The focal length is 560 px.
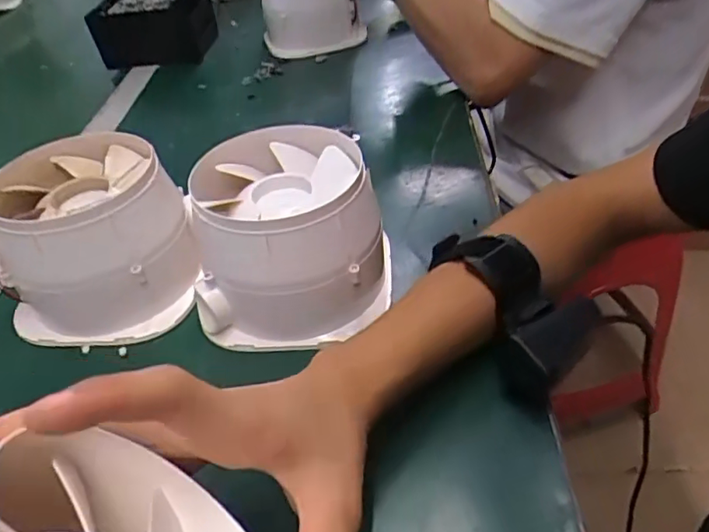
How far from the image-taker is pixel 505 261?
13.05 inches

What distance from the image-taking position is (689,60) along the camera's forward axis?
24.64 inches

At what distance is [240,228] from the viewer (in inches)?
12.99

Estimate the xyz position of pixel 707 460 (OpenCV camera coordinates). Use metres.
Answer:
(0.639, 0.353, 1.021)

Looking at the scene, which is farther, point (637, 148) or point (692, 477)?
point (692, 477)

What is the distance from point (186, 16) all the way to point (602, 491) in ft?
3.293

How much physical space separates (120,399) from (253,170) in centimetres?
28.0

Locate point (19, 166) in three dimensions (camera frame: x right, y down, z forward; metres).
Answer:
(-0.241, -0.071, 0.405)

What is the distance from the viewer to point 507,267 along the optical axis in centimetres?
33.1

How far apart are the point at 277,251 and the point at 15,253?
0.173m

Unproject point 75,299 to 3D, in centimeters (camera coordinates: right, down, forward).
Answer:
(-18.5, 2.2, 37.4)

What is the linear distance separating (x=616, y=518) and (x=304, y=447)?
3.138 ft

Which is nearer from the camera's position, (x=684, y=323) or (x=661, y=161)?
(x=661, y=161)

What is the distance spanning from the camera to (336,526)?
21.3 cm

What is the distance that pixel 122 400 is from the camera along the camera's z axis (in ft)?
0.530

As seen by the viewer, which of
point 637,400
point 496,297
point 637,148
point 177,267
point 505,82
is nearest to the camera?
point 496,297

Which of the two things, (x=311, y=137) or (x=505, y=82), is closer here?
(x=311, y=137)

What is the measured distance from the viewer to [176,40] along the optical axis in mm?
778

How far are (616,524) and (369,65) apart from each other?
0.856m

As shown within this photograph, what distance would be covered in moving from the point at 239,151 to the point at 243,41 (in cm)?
43.9

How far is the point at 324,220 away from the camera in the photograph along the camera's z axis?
1.094 feet

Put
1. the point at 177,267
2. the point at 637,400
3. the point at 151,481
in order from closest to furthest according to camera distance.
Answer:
the point at 151,481, the point at 177,267, the point at 637,400

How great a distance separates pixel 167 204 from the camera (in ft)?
1.301
